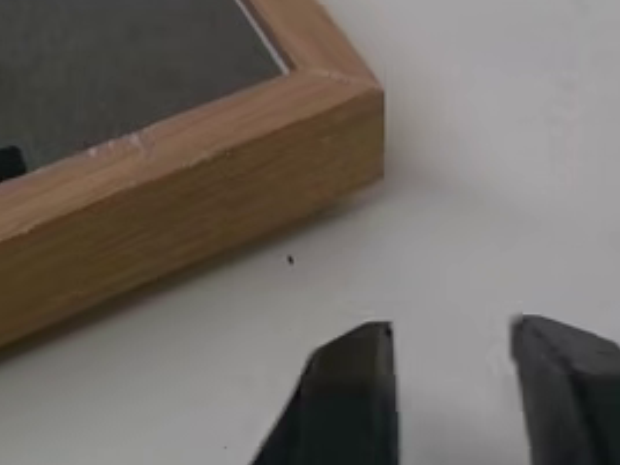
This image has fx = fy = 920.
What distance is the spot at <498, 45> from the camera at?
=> 165 mm
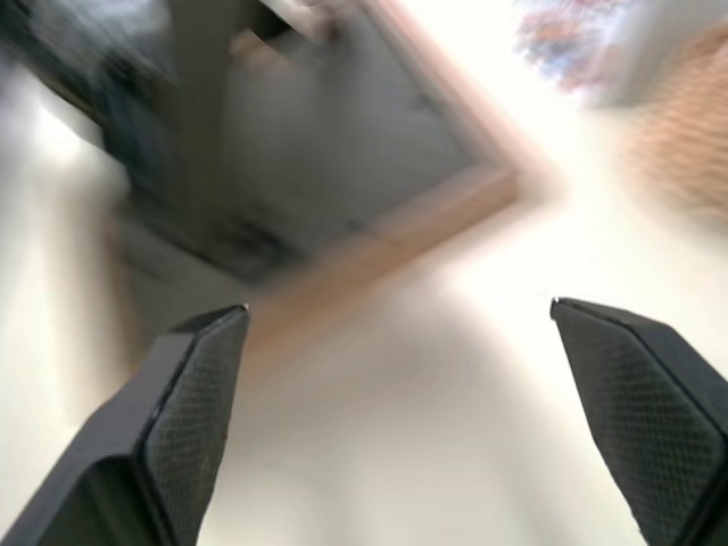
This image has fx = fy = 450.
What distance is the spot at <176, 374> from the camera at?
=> 68 mm
